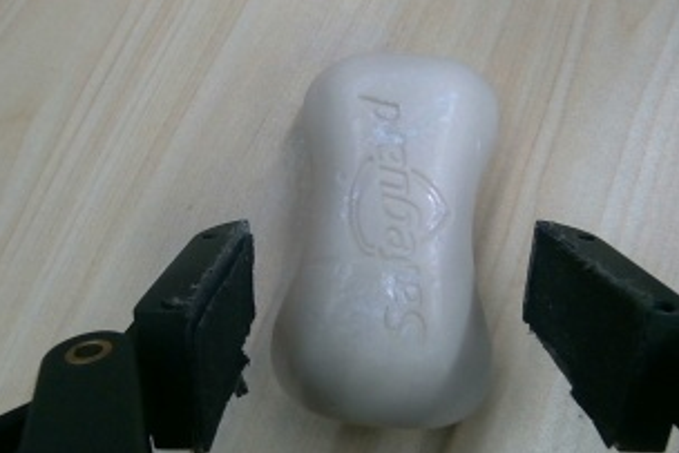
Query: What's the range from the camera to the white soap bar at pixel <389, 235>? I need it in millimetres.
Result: 107
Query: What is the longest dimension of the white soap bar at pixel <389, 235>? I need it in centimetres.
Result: 8.7
